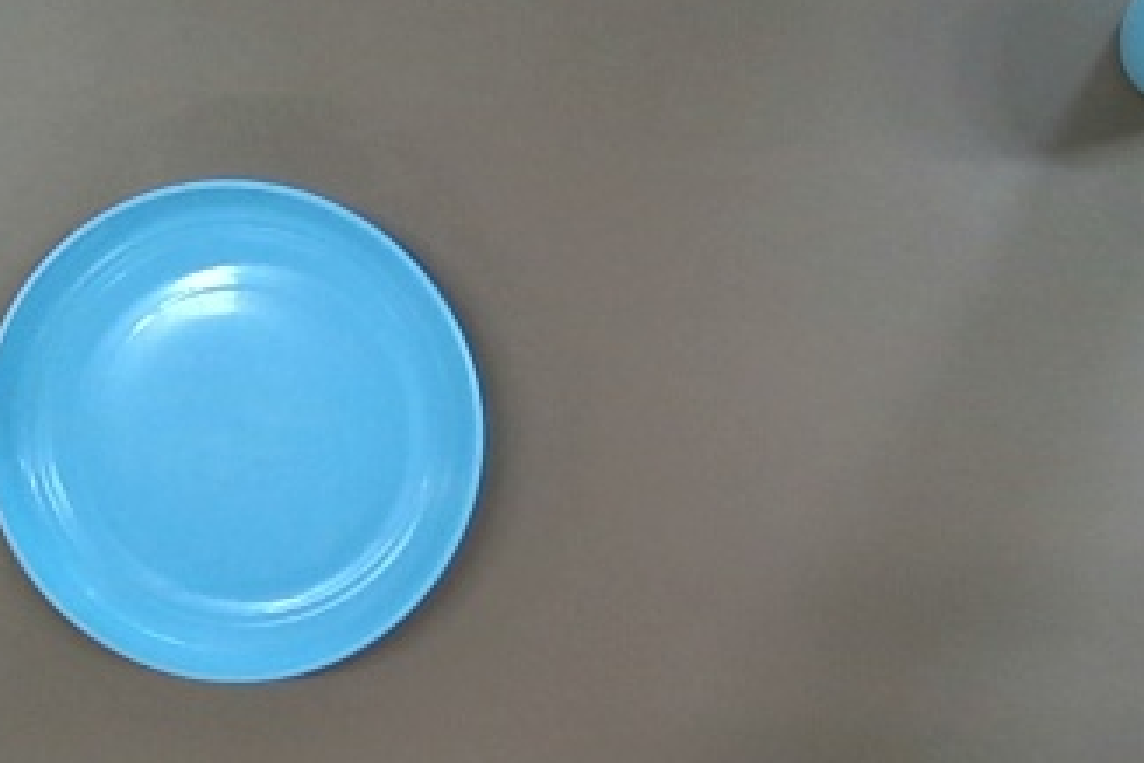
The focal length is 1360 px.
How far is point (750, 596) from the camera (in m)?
0.562
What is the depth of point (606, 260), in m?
0.548
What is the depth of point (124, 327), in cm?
54.8
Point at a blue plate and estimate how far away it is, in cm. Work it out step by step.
Position in the image: (232, 418)
Endpoints: (232, 180), (232, 680)
Size in the image = 680 - 180 = 500 px
True size ≈ 20.2 cm
Distance = focal length · true size / size in the image = 1360 · 20.2 / 500 = 54.9 cm
